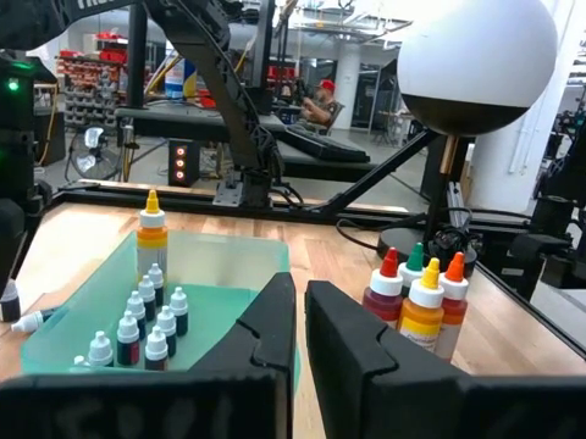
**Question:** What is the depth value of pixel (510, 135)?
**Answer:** 141.6 in

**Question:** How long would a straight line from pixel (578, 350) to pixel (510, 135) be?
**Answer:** 138.2 in

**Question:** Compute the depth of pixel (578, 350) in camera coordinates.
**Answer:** 22.4 in

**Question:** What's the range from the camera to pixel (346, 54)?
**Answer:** 179.8 in

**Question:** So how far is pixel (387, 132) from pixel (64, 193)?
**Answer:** 167.2 in

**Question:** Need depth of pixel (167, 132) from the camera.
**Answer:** 47.2 in

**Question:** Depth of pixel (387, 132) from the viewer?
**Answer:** 184.3 in

